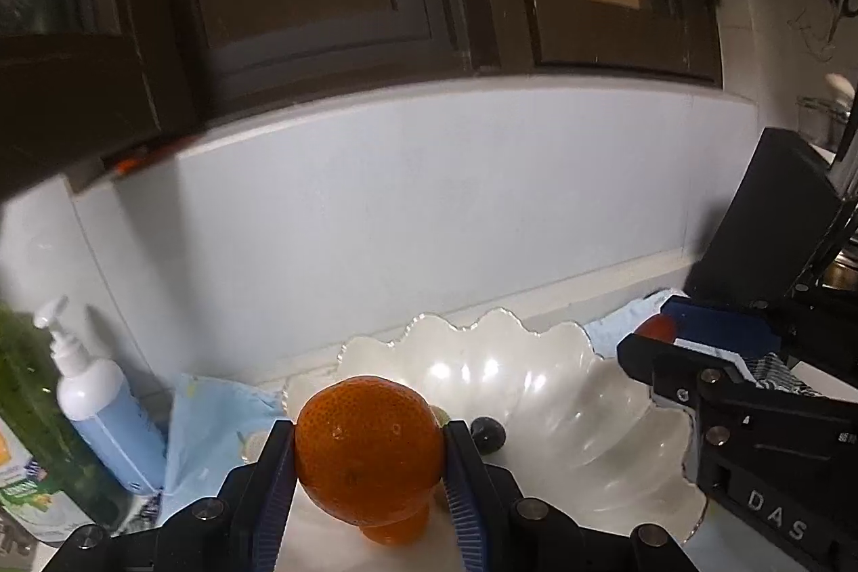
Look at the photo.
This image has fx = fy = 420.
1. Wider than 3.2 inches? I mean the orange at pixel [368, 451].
No
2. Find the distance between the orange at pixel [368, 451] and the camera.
4.0 inches
